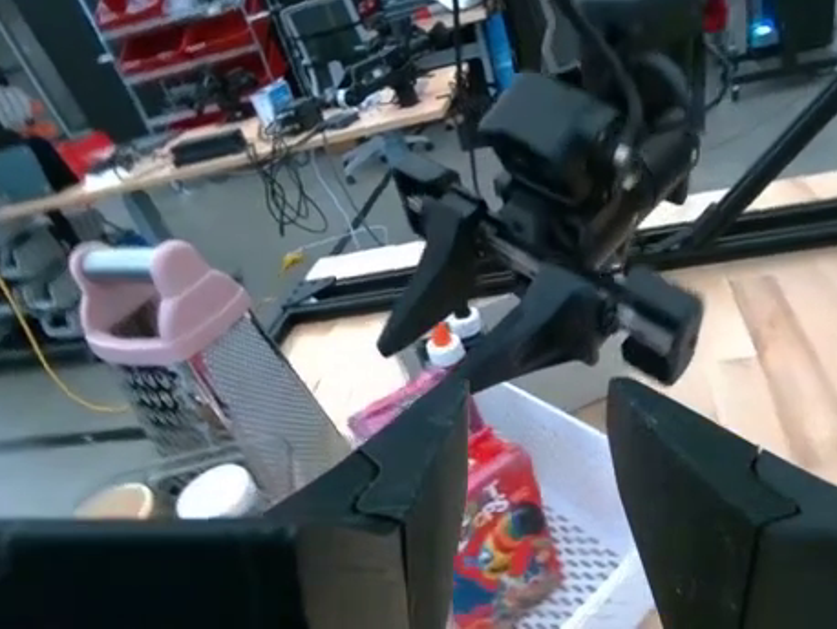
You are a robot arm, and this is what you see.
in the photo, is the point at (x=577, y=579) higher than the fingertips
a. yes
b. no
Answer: b
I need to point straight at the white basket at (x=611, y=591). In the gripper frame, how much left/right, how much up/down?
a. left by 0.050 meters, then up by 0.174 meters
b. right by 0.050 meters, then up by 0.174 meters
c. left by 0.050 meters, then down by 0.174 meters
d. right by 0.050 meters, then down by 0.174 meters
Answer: d
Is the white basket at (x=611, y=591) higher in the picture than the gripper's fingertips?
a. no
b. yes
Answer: a
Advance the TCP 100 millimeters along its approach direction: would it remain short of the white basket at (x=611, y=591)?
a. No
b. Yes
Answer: b
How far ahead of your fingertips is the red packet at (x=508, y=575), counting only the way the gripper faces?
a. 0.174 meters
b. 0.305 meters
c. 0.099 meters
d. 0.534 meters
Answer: a
